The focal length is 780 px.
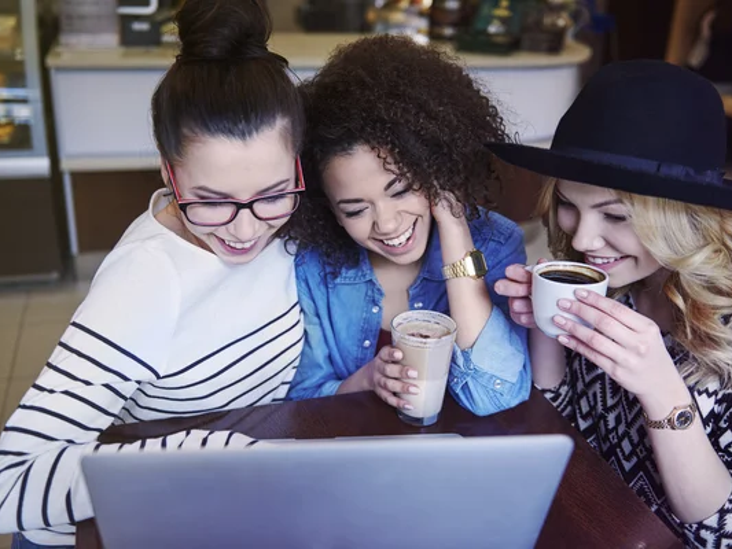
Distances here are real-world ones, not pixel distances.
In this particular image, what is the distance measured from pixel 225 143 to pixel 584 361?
30.5 inches

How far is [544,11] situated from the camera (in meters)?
3.85

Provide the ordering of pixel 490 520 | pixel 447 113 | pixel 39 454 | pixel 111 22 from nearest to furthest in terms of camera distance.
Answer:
pixel 490 520, pixel 39 454, pixel 447 113, pixel 111 22

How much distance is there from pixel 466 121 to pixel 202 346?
63 cm

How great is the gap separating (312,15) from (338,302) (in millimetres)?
3766

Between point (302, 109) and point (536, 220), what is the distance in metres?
3.17

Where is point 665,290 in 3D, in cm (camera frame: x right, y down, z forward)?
(50, 3, 131)

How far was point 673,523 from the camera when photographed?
51.4 inches

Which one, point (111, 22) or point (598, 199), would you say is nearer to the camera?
point (598, 199)

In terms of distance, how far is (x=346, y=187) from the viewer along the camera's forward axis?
138cm

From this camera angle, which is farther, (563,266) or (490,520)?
(563,266)

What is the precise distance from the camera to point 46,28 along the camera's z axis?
3.76 meters

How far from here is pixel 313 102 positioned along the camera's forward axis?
4.75ft

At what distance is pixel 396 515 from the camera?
0.84m

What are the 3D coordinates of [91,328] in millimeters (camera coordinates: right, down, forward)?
(-410, 81, 1168)

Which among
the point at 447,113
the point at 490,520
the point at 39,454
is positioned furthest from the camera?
the point at 447,113

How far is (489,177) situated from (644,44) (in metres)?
5.92

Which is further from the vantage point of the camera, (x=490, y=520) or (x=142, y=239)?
(x=142, y=239)

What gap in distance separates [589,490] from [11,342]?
9.12 ft

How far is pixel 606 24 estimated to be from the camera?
19.2 ft

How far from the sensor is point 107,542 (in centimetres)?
84

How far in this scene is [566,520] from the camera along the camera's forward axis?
1078 mm

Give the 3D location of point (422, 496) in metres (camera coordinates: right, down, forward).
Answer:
(0.06, 0.23, 0.82)
